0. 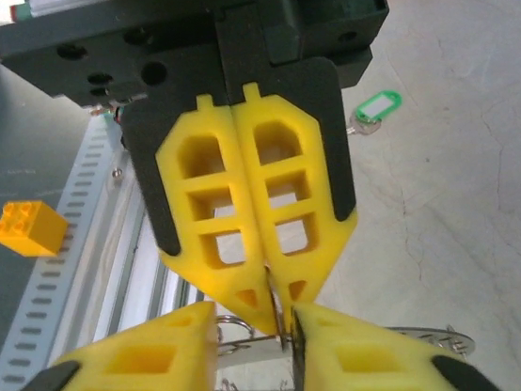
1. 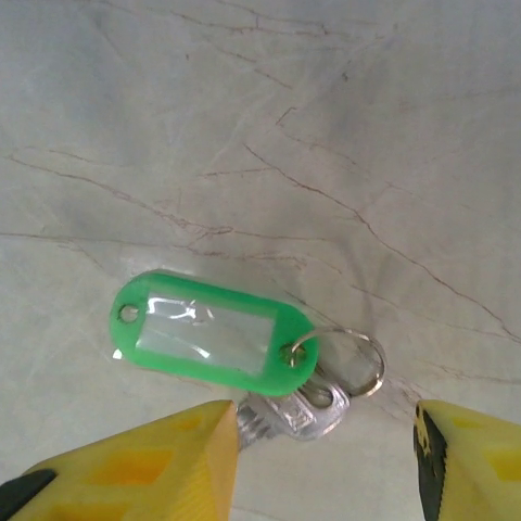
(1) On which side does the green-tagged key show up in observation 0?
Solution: right
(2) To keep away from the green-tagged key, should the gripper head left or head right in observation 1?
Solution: right
